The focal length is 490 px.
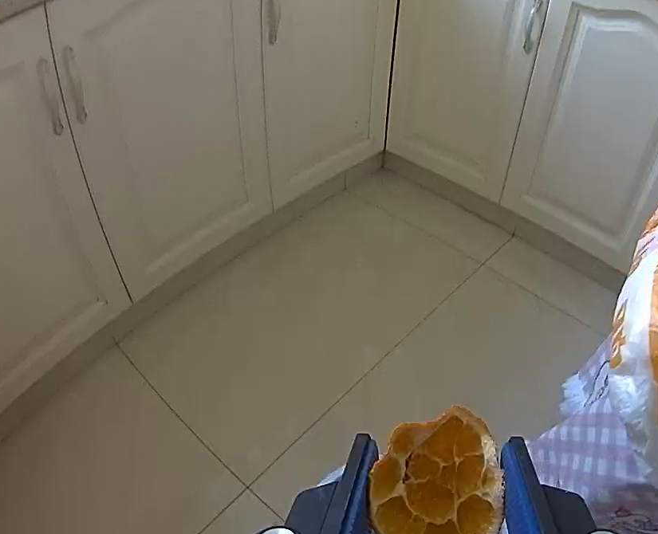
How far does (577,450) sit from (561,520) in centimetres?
32.5

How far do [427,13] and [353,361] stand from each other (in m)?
0.857

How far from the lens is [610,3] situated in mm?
768

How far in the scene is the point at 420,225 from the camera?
132.0 centimetres

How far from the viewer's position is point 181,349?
103.5 centimetres

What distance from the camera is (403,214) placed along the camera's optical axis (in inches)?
53.30

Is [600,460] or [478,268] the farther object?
[478,268]

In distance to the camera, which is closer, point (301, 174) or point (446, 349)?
point (446, 349)

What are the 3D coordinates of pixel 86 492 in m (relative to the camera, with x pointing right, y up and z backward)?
(-0.488, -0.400, -0.792)

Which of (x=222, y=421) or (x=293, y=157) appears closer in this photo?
(x=222, y=421)

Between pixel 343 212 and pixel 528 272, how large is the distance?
0.525 metres

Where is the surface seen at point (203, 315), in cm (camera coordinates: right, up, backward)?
(-28.9, -10.3, -110.5)

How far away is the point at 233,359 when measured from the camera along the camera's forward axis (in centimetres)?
101.4

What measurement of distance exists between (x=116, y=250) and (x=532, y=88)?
95.6 cm

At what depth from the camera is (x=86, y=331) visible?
37.33 inches

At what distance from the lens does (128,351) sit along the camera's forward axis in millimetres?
1036

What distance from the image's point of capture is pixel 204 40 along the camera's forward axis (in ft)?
2.757
